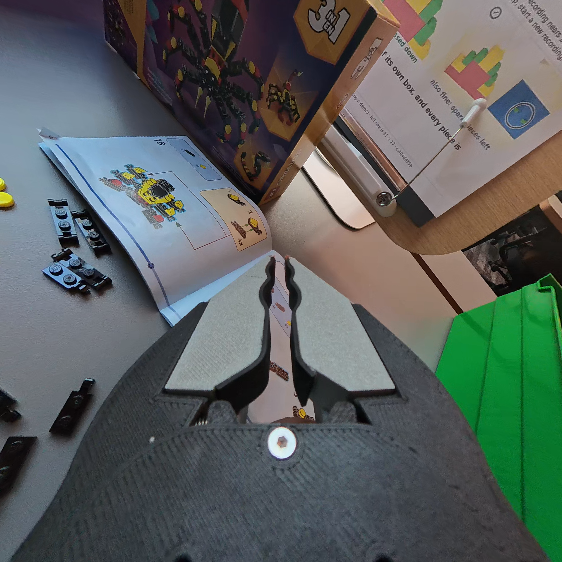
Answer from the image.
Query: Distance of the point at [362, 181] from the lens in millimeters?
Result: 195
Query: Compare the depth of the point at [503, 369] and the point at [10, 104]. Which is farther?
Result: point at [503, 369]
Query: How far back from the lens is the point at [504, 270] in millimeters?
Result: 1937
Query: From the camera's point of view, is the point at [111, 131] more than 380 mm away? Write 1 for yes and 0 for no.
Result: 0
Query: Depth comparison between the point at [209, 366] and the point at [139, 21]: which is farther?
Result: point at [139, 21]
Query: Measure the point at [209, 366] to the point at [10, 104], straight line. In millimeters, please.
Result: 214
